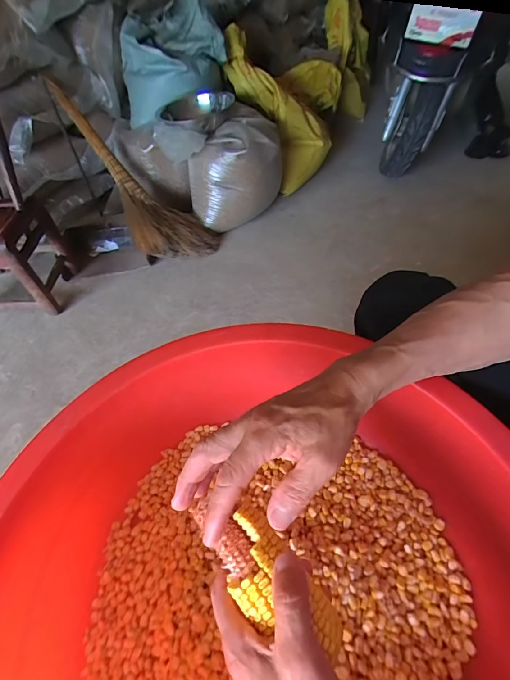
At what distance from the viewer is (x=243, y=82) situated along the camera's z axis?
133.2 cm

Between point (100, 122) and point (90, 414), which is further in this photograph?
point (100, 122)

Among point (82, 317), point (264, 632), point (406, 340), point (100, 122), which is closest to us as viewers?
point (264, 632)

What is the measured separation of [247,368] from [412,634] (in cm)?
31.6

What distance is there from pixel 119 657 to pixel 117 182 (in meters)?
1.308

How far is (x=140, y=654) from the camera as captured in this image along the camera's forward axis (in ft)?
1.136

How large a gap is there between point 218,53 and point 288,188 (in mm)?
687

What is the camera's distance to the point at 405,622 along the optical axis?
1.103 ft

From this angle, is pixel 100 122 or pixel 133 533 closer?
pixel 133 533

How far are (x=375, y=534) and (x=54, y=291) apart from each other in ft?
4.033

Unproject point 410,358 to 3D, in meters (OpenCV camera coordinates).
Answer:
(0.128, 0.015, 0.285)

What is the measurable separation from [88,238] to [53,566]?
1238 millimetres

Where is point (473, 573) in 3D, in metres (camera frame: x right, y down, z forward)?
(0.220, 0.235, 0.346)

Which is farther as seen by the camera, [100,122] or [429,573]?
[100,122]

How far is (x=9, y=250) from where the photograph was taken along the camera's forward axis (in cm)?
95.8

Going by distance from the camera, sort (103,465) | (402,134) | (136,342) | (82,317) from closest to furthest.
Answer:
(103,465)
(136,342)
(82,317)
(402,134)

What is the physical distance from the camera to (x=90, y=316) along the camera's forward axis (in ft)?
3.835

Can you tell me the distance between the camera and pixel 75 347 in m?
1.077

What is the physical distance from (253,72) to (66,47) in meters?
0.661

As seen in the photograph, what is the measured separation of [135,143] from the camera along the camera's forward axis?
1.274 meters

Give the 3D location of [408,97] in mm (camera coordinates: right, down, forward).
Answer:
(700, -1106, 1566)

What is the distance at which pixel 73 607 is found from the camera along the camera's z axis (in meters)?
0.368

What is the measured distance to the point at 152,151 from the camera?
4.113 feet
